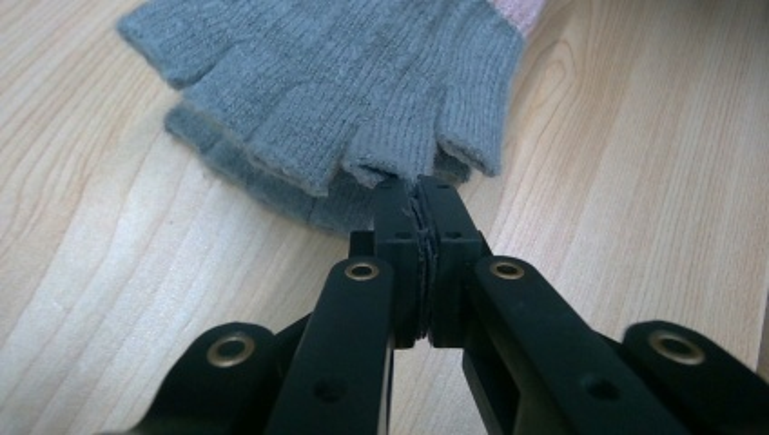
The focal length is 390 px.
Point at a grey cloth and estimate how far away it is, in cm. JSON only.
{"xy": [349, 91], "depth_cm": 12.3}
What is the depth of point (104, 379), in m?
0.124
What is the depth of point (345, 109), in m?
0.121
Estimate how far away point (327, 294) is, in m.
0.069
